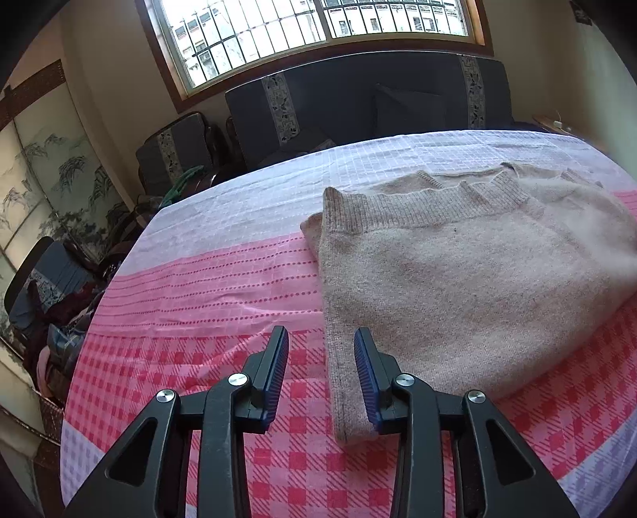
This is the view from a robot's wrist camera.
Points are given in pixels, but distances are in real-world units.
> Between point <523, 260> and point <460, 199>, what's the distance? Reply in plain English.
In the real scene, point <523, 260> and point <460, 199> are separated by 98 millimeters, point to point.
> Between point <474, 283> and point <356, 253>, what's the distance? Reply in plain English.
In the real scene, point <474, 283> and point <356, 253> are separated by 97 millimeters, point to point.
> Between point <351, 217> and point <239, 367>, what's the distance? Reply in plain English.
In the real scene, point <351, 217> and point <239, 367> are separated by 165 millimeters, point to point.
> Need the farther of point <356, 253> and point <310, 108> from the camera. Reply in plain English.
Comparing point <356, 253> with point <310, 108>, the object at greater depth is point <310, 108>.
> Which is closer to the camera if you compare point <474, 283> and point <239, 367>? Reply in plain English.
Of point <474, 283> and point <239, 367>, the camera is closer to point <474, 283>.
